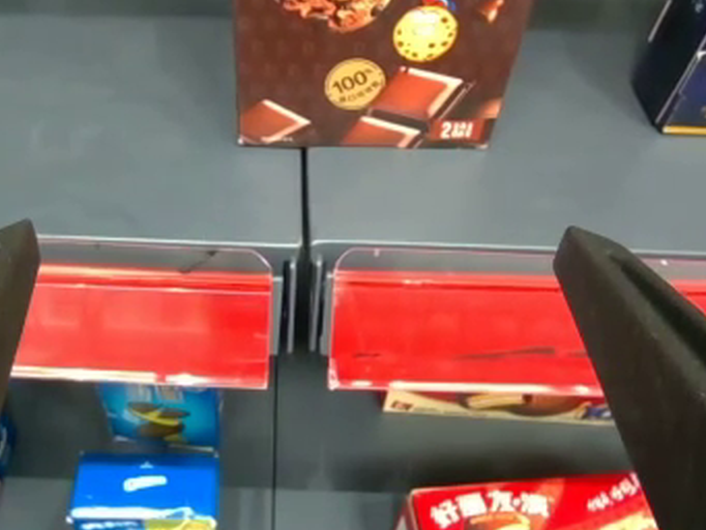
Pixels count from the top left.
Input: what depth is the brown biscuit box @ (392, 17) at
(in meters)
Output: roughly 0.219 meters
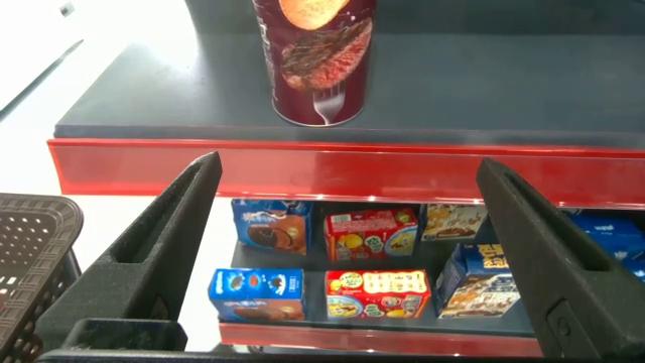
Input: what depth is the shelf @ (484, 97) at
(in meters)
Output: roughly 0.209 meters
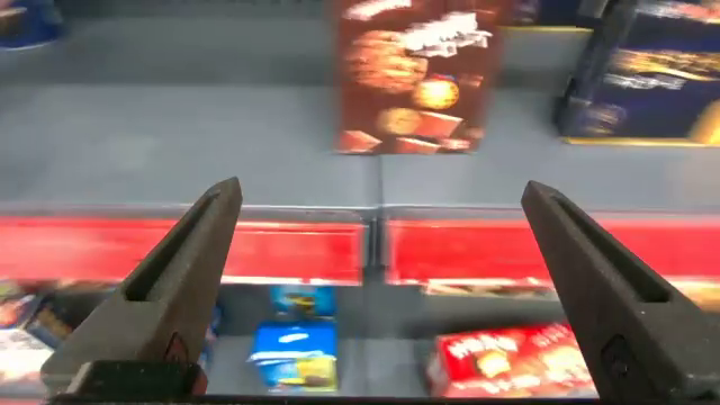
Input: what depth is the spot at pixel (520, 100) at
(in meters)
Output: roughly 0.295 meters
